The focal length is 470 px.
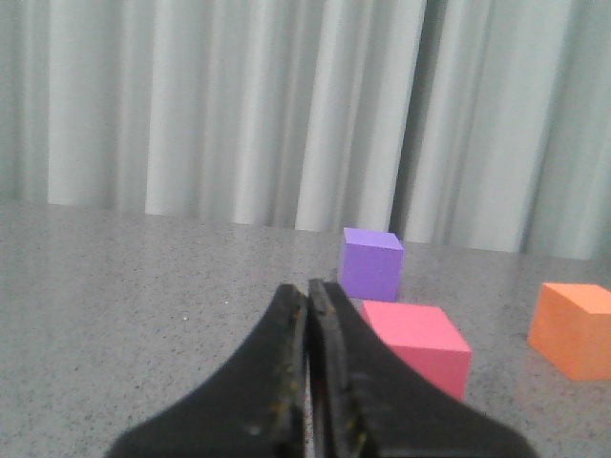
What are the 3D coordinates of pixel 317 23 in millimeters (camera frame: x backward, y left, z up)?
(-683, -16, 268)

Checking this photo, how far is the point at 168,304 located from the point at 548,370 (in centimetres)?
34.2

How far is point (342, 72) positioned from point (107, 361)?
0.504 metres

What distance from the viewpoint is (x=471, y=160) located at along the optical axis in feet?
2.467

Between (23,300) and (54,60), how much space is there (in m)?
0.390

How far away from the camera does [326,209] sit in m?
0.743

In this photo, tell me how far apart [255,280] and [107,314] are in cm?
16.1

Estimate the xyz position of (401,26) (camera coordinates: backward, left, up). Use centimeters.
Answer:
(-67.6, -13.7, 26.1)

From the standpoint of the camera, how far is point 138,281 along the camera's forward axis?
48.2cm

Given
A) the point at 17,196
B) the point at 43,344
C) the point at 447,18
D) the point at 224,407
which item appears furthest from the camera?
the point at 17,196

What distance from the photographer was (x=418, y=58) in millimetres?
711

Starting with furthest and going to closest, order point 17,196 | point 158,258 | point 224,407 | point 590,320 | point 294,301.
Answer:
point 17,196 > point 158,258 > point 590,320 > point 294,301 > point 224,407

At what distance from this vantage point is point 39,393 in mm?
301

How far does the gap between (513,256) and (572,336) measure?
34.5 centimetres

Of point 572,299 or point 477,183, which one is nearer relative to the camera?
point 572,299

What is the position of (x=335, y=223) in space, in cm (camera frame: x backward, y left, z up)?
(-75.8, -4.7, -2.6)

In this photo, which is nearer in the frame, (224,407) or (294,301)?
(224,407)

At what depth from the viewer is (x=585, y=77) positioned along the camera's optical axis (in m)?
0.718

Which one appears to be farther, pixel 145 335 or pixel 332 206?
pixel 332 206

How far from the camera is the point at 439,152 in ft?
2.358

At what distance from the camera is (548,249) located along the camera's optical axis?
783mm

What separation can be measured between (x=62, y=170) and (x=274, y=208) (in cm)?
32.0

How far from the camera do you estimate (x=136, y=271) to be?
50.6cm
